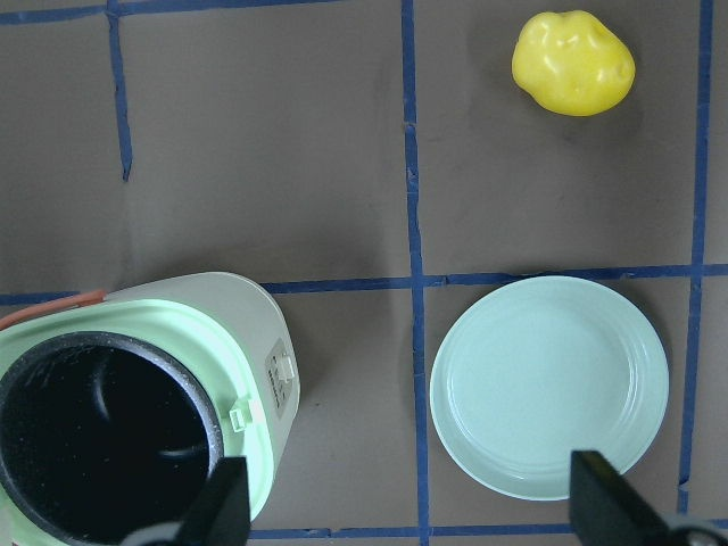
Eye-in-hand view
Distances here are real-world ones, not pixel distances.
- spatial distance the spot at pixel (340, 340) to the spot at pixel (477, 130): 21.5 cm
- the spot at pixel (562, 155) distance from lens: 44.0 cm
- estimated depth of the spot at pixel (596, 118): 43.5 cm
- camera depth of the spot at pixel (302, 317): 47.1 cm
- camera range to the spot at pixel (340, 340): 47.2 cm
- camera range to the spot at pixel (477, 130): 44.0 cm
